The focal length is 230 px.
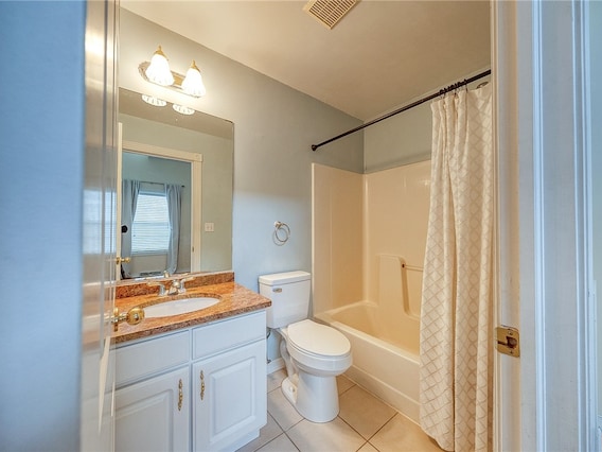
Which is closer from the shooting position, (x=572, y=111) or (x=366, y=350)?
(x=572, y=111)

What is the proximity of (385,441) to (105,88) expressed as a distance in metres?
1.84

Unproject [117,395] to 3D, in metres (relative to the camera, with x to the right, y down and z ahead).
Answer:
(-0.67, 0.62, 0.84)

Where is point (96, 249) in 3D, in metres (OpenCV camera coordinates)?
(-0.24, 0.03, 0.27)

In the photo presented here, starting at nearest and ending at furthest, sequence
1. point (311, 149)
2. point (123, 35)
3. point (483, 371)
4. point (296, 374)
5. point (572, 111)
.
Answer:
point (572, 111), point (483, 371), point (123, 35), point (296, 374), point (311, 149)

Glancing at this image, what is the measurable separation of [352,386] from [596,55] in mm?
2006

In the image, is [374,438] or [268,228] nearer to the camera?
[374,438]

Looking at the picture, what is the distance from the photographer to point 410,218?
2.15 m

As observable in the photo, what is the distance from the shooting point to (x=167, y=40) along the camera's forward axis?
1405mm

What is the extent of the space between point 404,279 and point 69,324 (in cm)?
234

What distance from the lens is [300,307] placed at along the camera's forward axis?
5.92ft

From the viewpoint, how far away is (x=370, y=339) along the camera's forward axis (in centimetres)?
170

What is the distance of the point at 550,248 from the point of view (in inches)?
19.3

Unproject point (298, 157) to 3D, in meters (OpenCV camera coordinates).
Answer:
(-0.02, -0.60, 2.02)

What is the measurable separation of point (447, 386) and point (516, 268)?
3.47 ft

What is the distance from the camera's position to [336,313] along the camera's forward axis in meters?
2.15

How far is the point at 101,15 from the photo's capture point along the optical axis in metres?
0.28

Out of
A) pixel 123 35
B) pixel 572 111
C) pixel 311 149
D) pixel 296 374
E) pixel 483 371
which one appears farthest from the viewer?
pixel 311 149

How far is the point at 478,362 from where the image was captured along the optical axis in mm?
1108

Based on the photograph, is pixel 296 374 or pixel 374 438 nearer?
pixel 374 438

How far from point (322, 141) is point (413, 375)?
1937mm

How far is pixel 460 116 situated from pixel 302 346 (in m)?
1.58

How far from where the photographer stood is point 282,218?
1.92 metres
